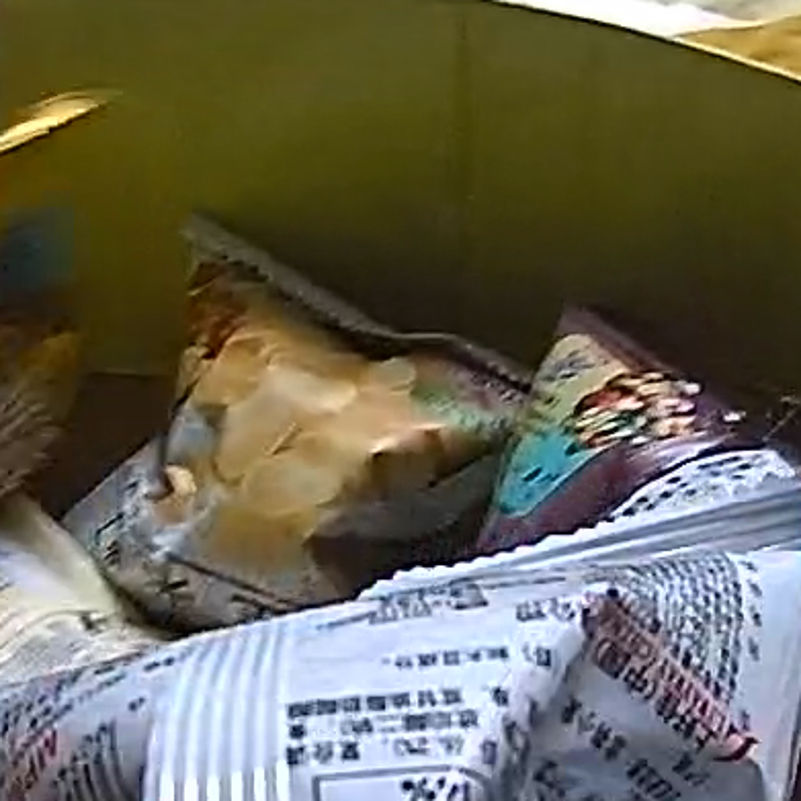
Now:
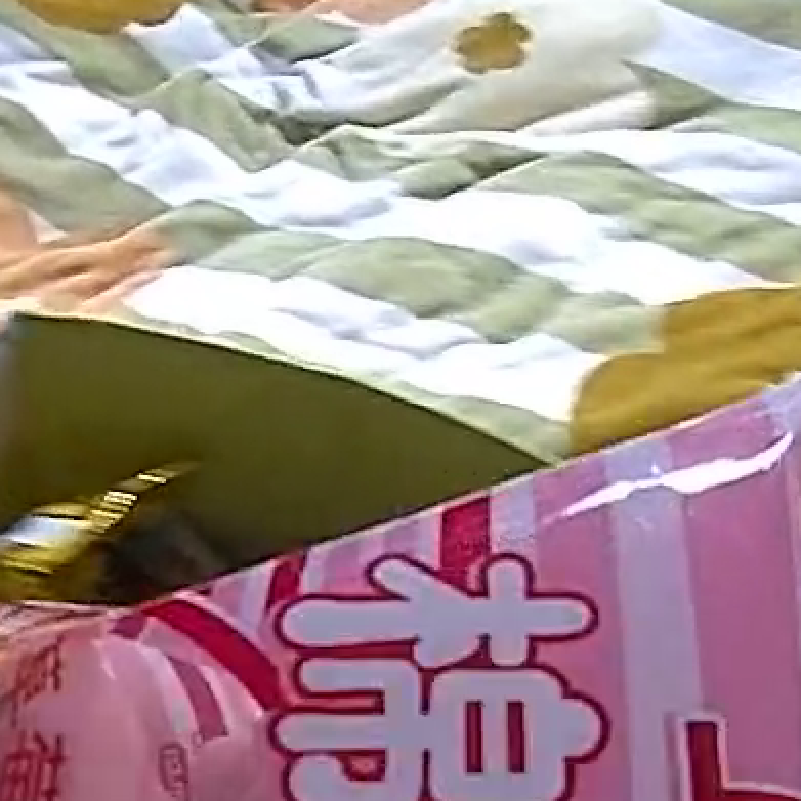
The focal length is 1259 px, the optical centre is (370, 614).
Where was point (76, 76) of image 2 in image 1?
out of view
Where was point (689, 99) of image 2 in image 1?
out of view
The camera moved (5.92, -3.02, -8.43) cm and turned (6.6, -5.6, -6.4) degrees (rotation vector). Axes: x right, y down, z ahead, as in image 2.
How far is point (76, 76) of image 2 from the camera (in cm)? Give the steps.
Match in image 1: out of view, so can't triangulate
Depth by eye ≈ 91.6 cm
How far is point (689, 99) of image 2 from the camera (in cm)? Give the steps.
Match in image 1: out of view, so can't triangulate
Depth by eye ≈ 84.4 cm
